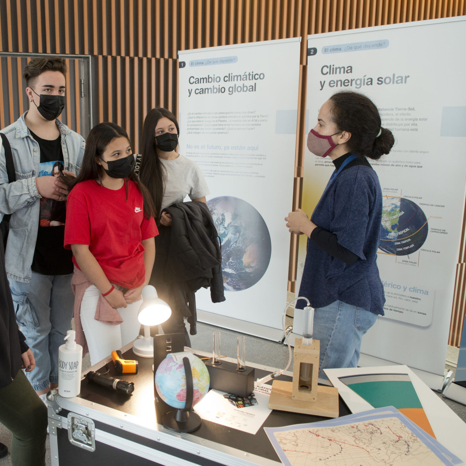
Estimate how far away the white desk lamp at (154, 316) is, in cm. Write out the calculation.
Edges: (153, 286), (140, 356)
Actual size ≈ 27.3 cm
Size in pixels = √((153 - 140)² + (356 - 286)²) = 71 px
Focal length ≈ 440 px
Distance = focal length · actual size / size in pixels = 440 · 27.3 / 71 = 169.2 cm
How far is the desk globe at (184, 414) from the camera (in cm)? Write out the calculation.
Edges: (188, 357), (164, 426)
Actual size ≈ 23.1 cm
Size in pixels = √((188 - 164)² + (426 - 357)²) = 73 px
Distance = focal length · actual size / size in pixels = 440 · 23.1 / 73 = 139.2 cm
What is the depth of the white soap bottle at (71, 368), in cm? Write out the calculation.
Edges: (71, 330), (70, 397)
Actual size ≈ 23.9 cm
Size in pixels = √((71 - 70)² + (397 - 330)²) = 67 px
Distance = focal length · actual size / size in pixels = 440 · 23.9 / 67 = 157.0 cm
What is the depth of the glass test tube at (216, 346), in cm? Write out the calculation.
Edges: (217, 331), (216, 364)
Actual size ≈ 12.5 cm
Size in pixels = √((217 - 216)² + (364 - 331)²) = 33 px
Distance = focal length · actual size / size in pixels = 440 · 12.5 / 33 = 166.7 cm
